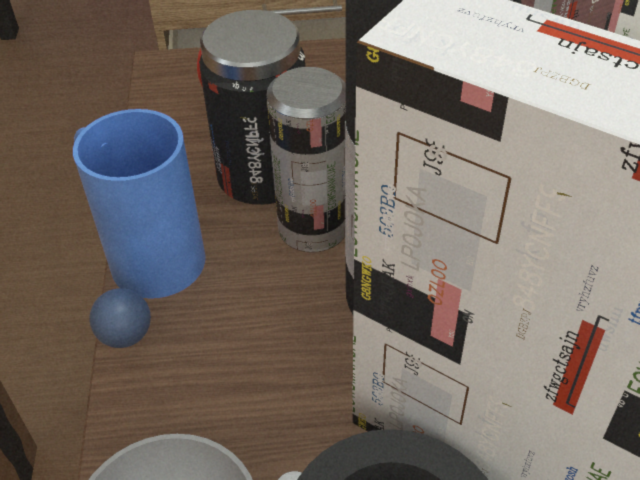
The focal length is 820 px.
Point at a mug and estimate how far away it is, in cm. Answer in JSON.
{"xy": [142, 205], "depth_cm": 51.9}
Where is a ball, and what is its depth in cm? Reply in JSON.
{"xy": [120, 318], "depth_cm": 52.9}
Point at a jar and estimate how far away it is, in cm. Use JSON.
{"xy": [241, 96], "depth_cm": 56.3}
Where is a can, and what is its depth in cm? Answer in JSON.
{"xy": [309, 157], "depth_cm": 53.8}
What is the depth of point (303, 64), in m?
0.58
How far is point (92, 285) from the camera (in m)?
1.57
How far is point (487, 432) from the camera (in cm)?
42.8
